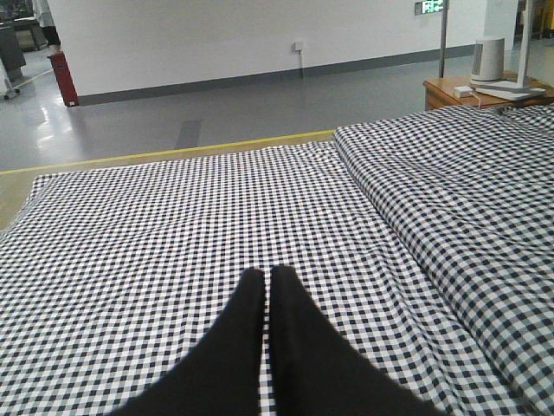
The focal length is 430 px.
Please give distance of pixel (x=18, y=269) from pixel (x=520, y=88). Give it in metres. Just the number.
Answer: 1.79
0.5 metres — is pixel (x=63, y=365) closer than that to the camera?
Answer: No.
Which is farther away in this picture, pixel (x=387, y=133) or pixel (x=520, y=88)?
Answer: pixel (x=520, y=88)
Please tell me the depth of pixel (x=18, y=269) as seen from the camera. Give it in metres. Just the number.
Answer: 0.99
How far does pixel (x=241, y=166) lie from the point of view of this shot (metres)? Just the number.
Answer: 1.38
